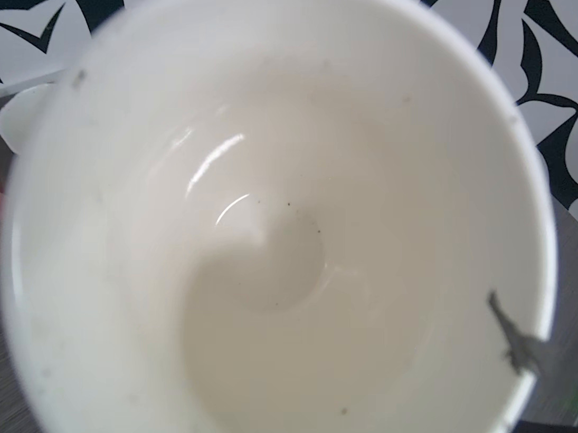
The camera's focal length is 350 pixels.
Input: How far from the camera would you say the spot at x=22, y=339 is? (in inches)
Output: About 1.9 in.
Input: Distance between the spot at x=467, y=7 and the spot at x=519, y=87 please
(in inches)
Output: About 6.2 in.
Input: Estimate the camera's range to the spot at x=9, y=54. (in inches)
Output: About 17.6 in.
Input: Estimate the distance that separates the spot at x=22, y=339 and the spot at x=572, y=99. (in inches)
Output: About 29.4 in.
